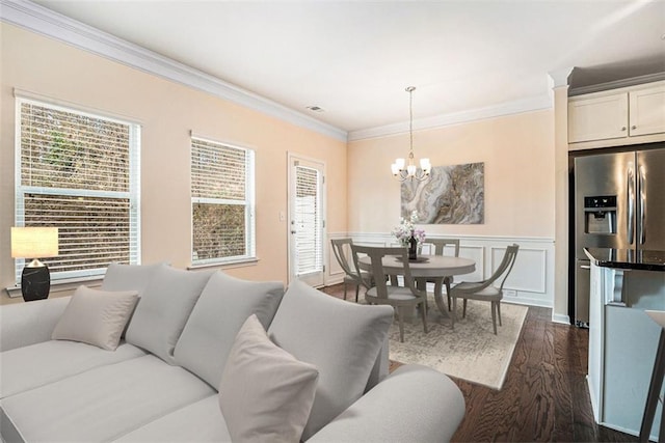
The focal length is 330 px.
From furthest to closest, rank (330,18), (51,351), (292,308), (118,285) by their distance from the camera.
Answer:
(330,18), (118,285), (51,351), (292,308)

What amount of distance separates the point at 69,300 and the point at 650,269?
10.9 ft

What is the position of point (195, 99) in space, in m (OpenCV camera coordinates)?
(-1.53, -1.37, 3.66)

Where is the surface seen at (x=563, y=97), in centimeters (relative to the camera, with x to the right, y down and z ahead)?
(261, -141, 369)

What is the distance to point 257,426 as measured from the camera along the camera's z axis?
2.99ft

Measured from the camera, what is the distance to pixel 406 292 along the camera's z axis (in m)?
3.30

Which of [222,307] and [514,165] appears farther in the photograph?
[514,165]

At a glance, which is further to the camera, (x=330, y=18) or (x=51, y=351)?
(x=330, y=18)

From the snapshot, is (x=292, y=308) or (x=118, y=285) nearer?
(x=292, y=308)

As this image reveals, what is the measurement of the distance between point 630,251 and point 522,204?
267cm

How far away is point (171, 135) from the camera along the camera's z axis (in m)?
3.42

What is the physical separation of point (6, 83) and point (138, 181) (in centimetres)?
111

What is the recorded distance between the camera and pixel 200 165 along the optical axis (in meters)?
3.73

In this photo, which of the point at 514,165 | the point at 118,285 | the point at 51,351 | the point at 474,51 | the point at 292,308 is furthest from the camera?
the point at 514,165

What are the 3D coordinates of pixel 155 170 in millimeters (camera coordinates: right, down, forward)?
(-1774, -510, 3273)

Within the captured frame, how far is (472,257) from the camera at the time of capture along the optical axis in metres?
4.91

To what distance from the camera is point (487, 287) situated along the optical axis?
347cm

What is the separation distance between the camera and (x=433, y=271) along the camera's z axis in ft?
10.2

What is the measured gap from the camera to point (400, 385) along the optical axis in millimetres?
1095

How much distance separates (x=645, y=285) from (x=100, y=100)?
4.17m

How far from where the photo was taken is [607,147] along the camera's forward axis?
364 centimetres

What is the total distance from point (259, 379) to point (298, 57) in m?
3.13

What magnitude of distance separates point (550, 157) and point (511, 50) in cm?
186
